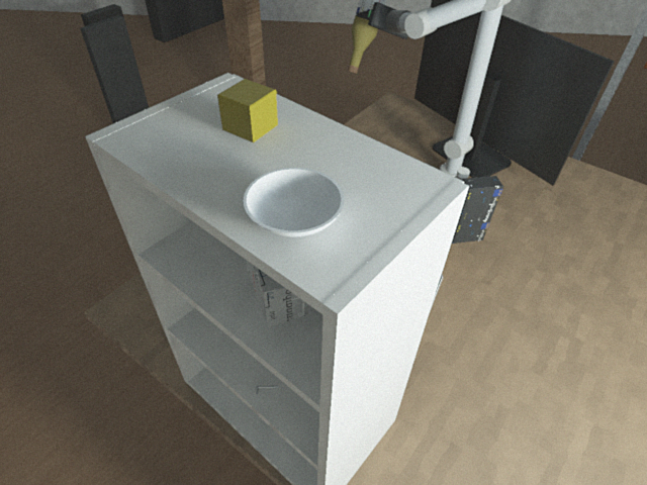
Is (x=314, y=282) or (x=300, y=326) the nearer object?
(x=314, y=282)

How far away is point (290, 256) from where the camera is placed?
1.334 feet

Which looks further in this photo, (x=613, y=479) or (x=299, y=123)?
(x=613, y=479)

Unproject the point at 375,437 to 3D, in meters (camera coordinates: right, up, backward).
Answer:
(0.092, -0.342, -0.812)

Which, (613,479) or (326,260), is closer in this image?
(326,260)

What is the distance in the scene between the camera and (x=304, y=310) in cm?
58.0

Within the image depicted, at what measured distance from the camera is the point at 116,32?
2.319 m

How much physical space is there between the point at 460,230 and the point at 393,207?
2.632ft

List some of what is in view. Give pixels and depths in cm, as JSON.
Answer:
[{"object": "bottle", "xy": [362, 33], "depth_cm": 133.6}, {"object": "monitor", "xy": [515, 95], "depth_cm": 128.6}, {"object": "box", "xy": [477, 208], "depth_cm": 115.3}, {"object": "bowl", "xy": [293, 201], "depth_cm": 45.1}]

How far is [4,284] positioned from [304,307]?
1883 millimetres

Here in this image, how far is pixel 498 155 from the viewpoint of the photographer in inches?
59.41

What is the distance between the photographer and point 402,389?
2.594 feet

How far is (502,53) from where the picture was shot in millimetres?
1265

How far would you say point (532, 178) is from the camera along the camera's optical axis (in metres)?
1.443

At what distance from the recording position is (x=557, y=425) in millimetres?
897

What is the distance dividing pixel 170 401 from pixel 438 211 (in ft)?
4.683

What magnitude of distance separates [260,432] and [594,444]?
0.633 meters

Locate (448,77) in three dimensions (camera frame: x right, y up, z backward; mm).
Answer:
(395, 523, -1460)
